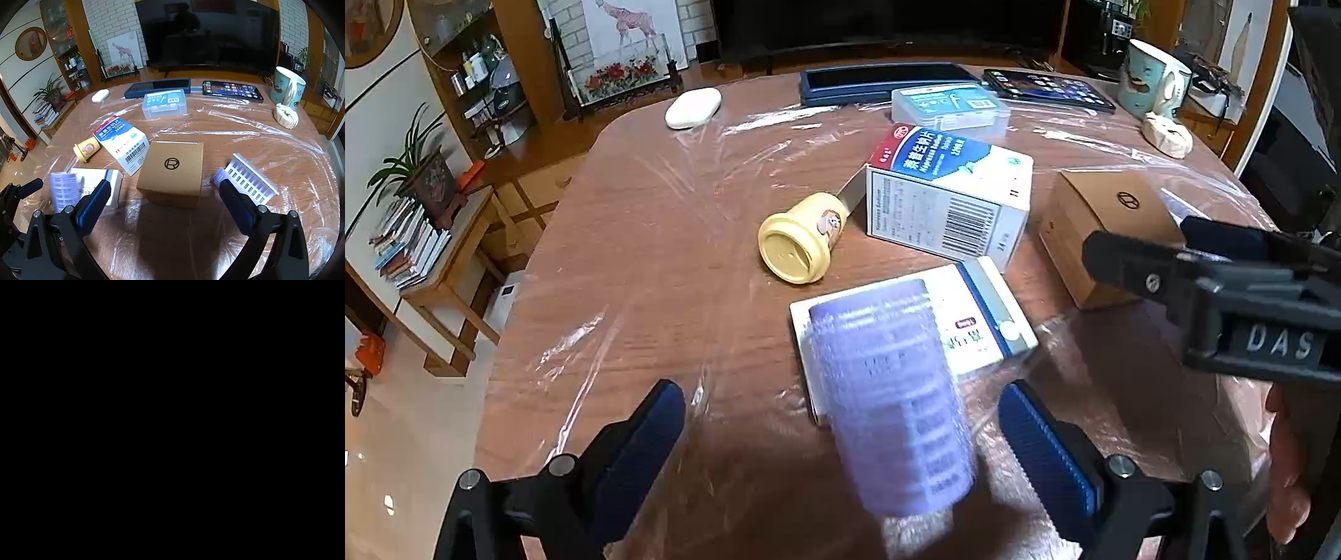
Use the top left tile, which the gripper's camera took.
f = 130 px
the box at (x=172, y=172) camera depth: 120 millimetres
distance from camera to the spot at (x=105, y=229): 129 millimetres
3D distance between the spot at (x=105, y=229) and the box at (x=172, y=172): 115 millimetres
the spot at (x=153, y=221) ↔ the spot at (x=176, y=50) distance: 1174 millimetres
